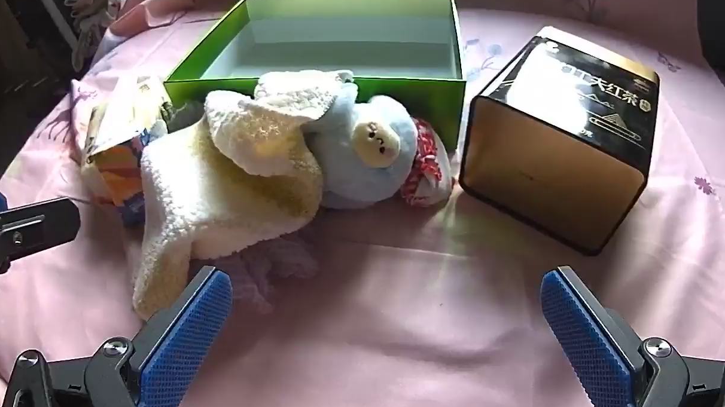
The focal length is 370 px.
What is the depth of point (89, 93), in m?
0.394
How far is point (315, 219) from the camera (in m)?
0.266
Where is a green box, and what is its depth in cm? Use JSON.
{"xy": [398, 40], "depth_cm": 45.0}
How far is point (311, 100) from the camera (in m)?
0.207
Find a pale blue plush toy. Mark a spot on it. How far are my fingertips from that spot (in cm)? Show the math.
Where the fingertips would meet: pixel (390, 263), depth ~ 12.9 cm
Pale blue plush toy: pixel (365, 145), depth ~ 20.6 cm
Ahead = object depth - fingertip depth = 20.6 - 12.9 = 7.7 cm
Right of the fingertips ~ -1.4 cm
Down from the fingertips ~ -4.6 cm
Straight-line distance = sqrt(ahead**2 + right**2 + down**2) = sqrt(7.7**2 + (-1.4)**2 + (-4.6)**2) = 9.1 cm
